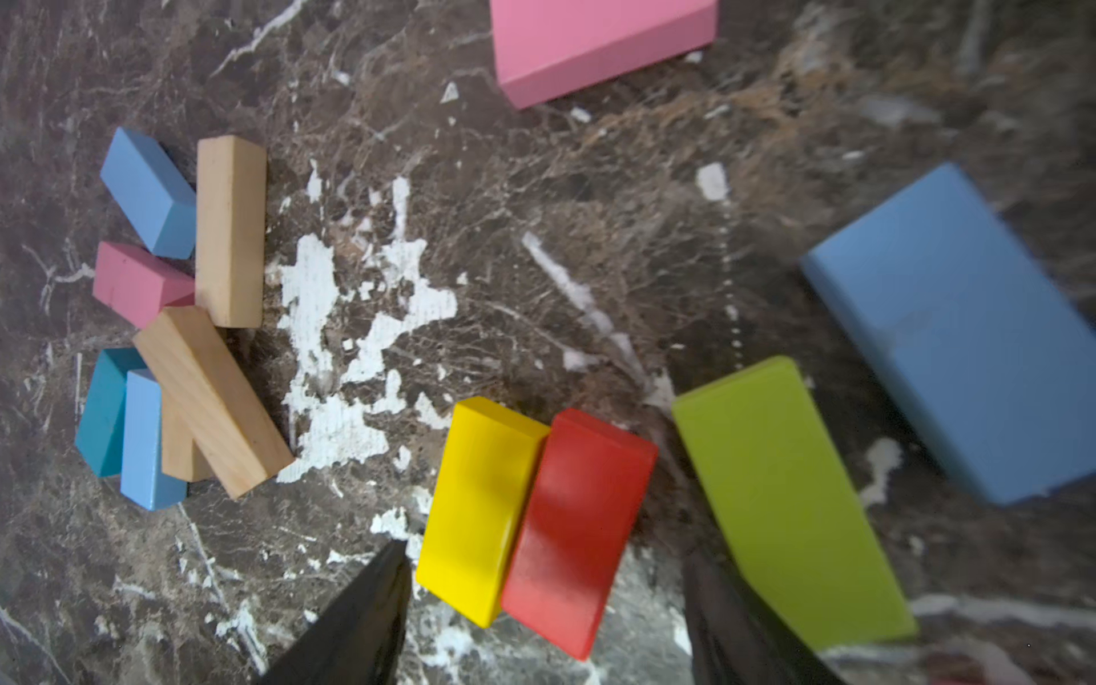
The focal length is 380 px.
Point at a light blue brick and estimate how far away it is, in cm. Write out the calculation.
Position in the image: (150, 189)
Opposite edges: (124, 213), (181, 175)
Apparent size = sqrt((181 - 124)^2 + (213 - 175)^2) = 69 px
True size: about 3.3 cm
Depth = focal length * true size / apparent size = 380 * 3.3 / 69 = 18.2 cm
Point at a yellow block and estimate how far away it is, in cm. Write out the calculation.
Position in the image: (496, 440)
Opposite edges: (450, 604), (505, 408)
Apparent size = sqrt((505 - 450)^2 + (604 - 408)^2) = 204 px
True size: about 6.2 cm
Depth = focal length * true size / apparent size = 380 * 6.2 / 204 = 11.5 cm
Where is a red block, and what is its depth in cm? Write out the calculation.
Position in the image: (588, 493)
Opposite edges: (524, 517), (623, 550)
Apparent size = sqrt((623 - 524)^2 + (550 - 517)^2) = 104 px
True size: about 2.9 cm
Depth = focal length * true size / apparent size = 380 * 2.9 / 104 = 10.6 cm
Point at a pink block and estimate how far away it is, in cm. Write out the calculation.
Position in the image: (565, 44)
Opposite edges: (495, 54), (678, 54)
Apparent size = 678 - 495 = 183 px
True size: about 5.2 cm
Depth = focal length * true size / apparent size = 380 * 5.2 / 183 = 10.8 cm
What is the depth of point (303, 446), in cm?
16.9
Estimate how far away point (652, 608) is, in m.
0.12
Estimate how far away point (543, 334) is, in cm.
12.7
